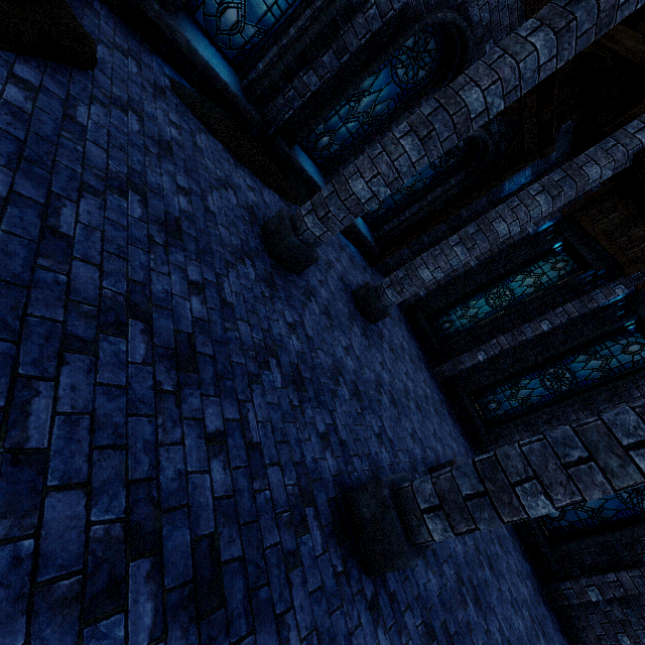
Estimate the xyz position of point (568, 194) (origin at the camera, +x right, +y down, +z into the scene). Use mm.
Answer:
(4507, -2350, 5898)

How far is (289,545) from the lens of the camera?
8.11ft

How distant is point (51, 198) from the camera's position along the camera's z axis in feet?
7.68

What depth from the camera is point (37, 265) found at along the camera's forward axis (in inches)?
79.1

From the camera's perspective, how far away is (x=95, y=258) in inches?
93.6

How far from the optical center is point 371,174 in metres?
4.32

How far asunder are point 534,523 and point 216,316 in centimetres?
1004

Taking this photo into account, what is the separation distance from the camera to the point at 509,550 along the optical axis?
7.32m

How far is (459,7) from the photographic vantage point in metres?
6.18

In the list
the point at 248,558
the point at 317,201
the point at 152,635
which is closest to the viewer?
the point at 152,635

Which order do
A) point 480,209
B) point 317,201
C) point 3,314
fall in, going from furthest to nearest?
point 480,209 > point 317,201 > point 3,314

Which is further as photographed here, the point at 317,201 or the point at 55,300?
the point at 317,201

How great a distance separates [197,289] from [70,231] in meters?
1.06

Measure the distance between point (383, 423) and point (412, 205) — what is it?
7.93 metres

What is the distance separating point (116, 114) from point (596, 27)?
5339mm

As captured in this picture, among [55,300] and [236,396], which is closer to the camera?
[55,300]

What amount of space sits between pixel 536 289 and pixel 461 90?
8383 millimetres

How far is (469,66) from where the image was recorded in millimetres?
7152

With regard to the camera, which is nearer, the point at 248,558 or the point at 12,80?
the point at 248,558

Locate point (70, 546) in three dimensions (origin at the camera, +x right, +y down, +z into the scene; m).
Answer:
(-1.16, 1.03, 1.48)

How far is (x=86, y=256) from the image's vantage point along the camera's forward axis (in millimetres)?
2324

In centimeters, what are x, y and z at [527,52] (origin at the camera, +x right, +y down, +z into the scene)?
(228, -299, 358)

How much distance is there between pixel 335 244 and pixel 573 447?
24.0 ft
